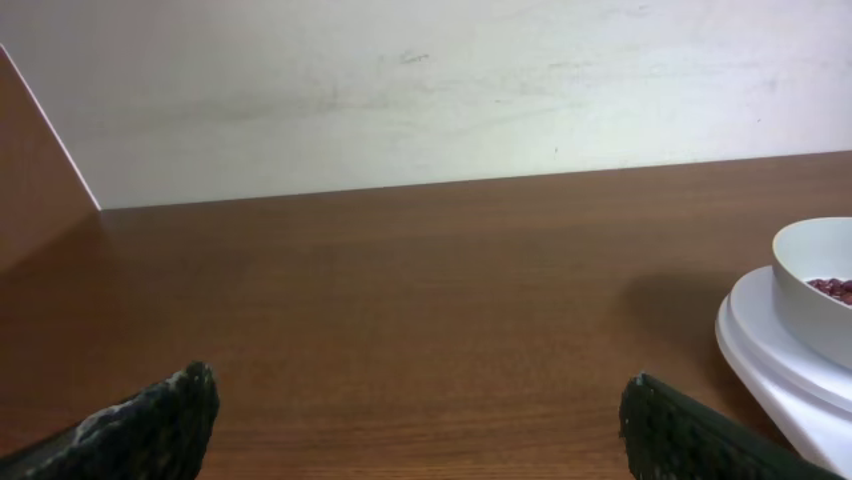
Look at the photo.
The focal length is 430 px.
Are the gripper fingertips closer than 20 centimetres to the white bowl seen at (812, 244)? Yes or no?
no
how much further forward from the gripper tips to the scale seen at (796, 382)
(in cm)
11.5
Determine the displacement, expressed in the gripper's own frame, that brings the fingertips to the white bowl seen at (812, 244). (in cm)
right 26.2; down 5.8; forward 19.1
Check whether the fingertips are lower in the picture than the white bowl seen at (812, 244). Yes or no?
yes
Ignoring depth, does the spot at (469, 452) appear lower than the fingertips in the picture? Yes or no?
yes
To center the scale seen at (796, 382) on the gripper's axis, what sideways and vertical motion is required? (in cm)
right 21.2; down 10.9
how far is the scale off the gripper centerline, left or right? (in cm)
right 21.2
